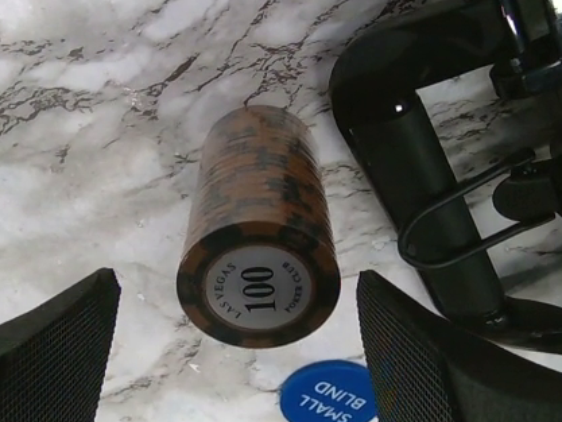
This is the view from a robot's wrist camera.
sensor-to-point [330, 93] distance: 0.160 m
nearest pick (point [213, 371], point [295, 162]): point [295, 162]
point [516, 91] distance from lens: 0.129 m
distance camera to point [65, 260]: 0.203 m
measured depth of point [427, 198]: 0.168 m
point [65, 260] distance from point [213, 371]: 0.084 m
